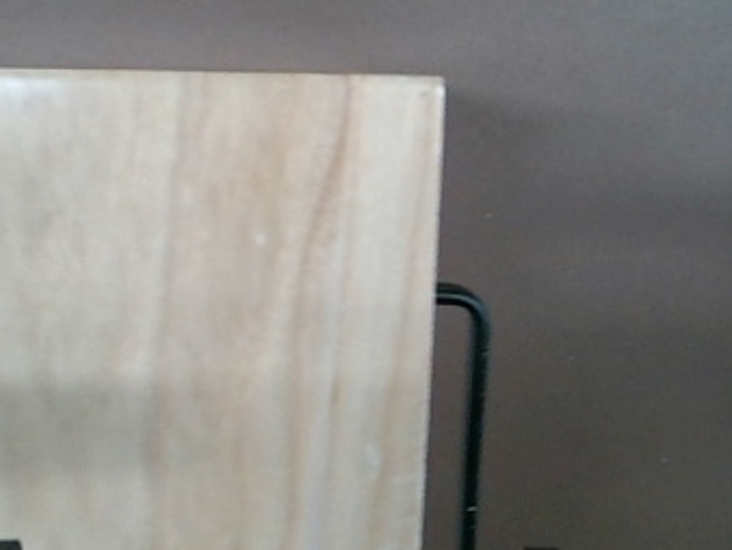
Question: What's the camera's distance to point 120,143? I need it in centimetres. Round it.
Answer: 28 centimetres.

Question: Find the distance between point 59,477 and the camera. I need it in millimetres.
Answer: 304 millimetres.

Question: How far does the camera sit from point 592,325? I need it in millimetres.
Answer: 534 millimetres.

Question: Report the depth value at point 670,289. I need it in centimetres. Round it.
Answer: 53 centimetres.

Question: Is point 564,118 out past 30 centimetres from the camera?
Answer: Yep.

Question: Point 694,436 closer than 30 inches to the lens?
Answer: Yep.

